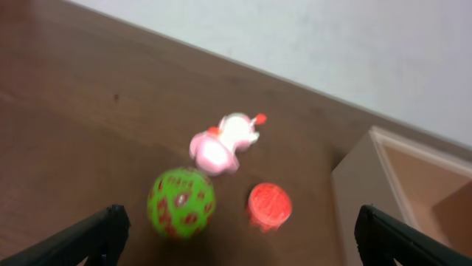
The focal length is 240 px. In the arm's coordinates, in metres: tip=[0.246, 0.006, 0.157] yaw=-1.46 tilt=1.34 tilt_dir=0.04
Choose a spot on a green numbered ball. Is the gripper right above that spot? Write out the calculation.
Green numbered ball: pixel (181, 199)
Where the gripper would land: below the image
Offset right in the image ≈ -0.018 m
Offset up in the image ≈ 0.072 m
Image right, in the arm's axes = (cos(yaw), sin(yaw)) = (cos(-1.46), sin(-1.46)) = (0.111, -0.994)
Image up, in the arm's axes = (-sin(yaw), cos(yaw)) = (0.994, 0.111)
Move = offset right × image right + offset up × image up = -0.018 × (0.111, -0.994) + 0.072 × (0.994, 0.111) = (0.070, 0.026) m
New position = tip + move = (0.246, 0.006) + (0.070, 0.026) = (0.316, 0.032) m
Length of the move = √(0.070² + 0.026²) = 0.075 m
Lined up (within 0.02 m)? 0.075 ≥ 0.02, so no
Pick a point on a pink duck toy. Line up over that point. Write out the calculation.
Pink duck toy: pixel (215, 144)
Where the gripper would land: below the image
Offset right in the image ≈ 0.009 m
Offset up in the image ≈ 0.166 m
Image right, in the arm's axes = (cos(yaw), sin(yaw)) = (cos(-1.46), sin(-1.46)) = (0.111, -0.994)
Image up, in the arm's axes = (-sin(yaw), cos(yaw)) = (0.994, 0.111)
Move = offset right × image right + offset up × image up = 0.009 × (0.111, -0.994) + 0.166 × (0.994, 0.111) = (0.166, 0.009) m
New position = tip + move = (0.246, 0.006) + (0.166, 0.009) = (0.412, 0.015) m
Length of the move = √(0.166² + 0.009²) = 0.166 m
Lined up before the move (within 0.02 m)? 0.166 ≥ 0.02, so no
